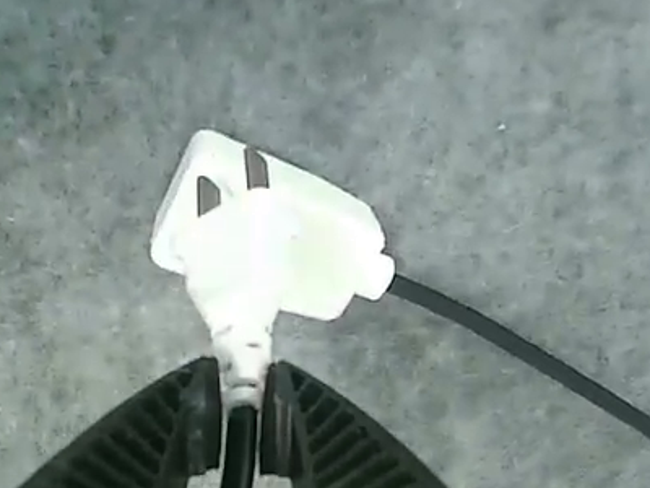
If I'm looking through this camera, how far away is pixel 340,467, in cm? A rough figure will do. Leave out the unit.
10
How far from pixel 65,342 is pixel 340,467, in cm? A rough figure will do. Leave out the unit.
12
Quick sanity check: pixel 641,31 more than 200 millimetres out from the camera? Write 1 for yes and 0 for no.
0
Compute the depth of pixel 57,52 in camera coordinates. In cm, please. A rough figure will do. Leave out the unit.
17
